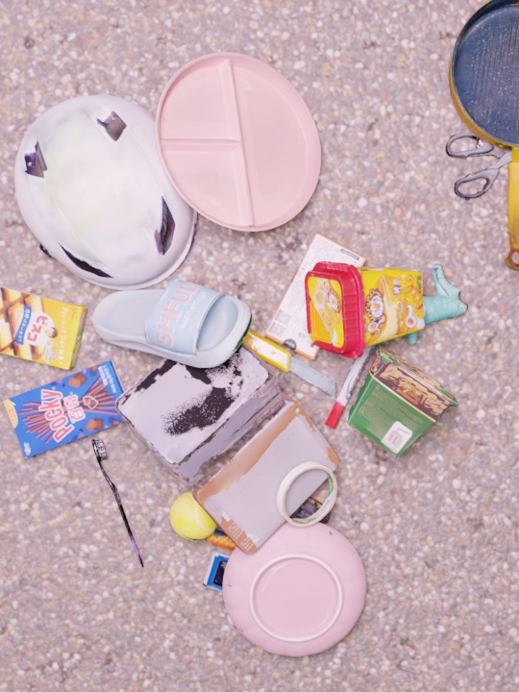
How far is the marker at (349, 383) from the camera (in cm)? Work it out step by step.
Edges: (369, 347), (328, 427)
True span across the line of sight: about 12.1 cm
Apparent span = sqrt((369 - 328)^2 + (427 - 347)^2) = 90 px
Focal length: about 880 px
Distance from the camera = focal length * true span / apparent span = 880 * 12.1 / 90 = 118.3 cm
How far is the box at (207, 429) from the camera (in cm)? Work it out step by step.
Edges: (167, 360), (257, 550)
True span across the line of sight: about 26.6 cm
Apparent span = sqrt((257 - 167)^2 + (550 - 360)^2) = 210 px
Distance from the camera = focal length * true span / apparent span = 880 * 26.6 / 210 = 111.5 cm
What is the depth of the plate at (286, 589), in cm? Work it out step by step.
Edges: (222, 589), (366, 589)
True span across the line of sight: about 19.0 cm
Apparent span = 366 - 222 = 144 px
Distance from the camera = focal length * true span / apparent span = 880 * 19.0 / 144 = 116.1 cm
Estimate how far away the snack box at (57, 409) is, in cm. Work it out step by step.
Edges: (14, 430), (123, 389)
True span across the line of sight: about 15.7 cm
Apparent span = sqrt((123 - 14)^2 + (430 - 389)^2) = 116 px
Distance from the camera = focal length * true span / apparent span = 880 * 15.7 / 116 = 119.1 cm
